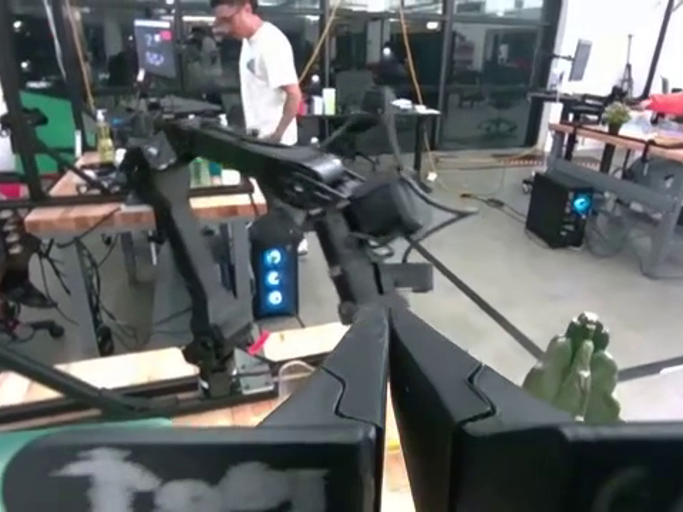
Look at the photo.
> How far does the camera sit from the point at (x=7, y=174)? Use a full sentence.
In this image, the depth of the point at (x=7, y=174) is roughly 74.8in.
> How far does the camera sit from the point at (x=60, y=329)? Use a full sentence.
In this image, the depth of the point at (x=60, y=329) is roughly 84.0in.
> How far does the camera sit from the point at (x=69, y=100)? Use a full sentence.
In this image, the depth of the point at (x=69, y=100) is roughly 97.8in.
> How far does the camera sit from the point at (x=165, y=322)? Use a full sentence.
In this image, the depth of the point at (x=165, y=322) is roughly 87.1in.
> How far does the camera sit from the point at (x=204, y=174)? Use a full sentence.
In this image, the depth of the point at (x=204, y=174) is roughly 72.9in.
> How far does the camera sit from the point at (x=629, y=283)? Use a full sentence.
In this image, the depth of the point at (x=629, y=283) is roughly 115.3in.
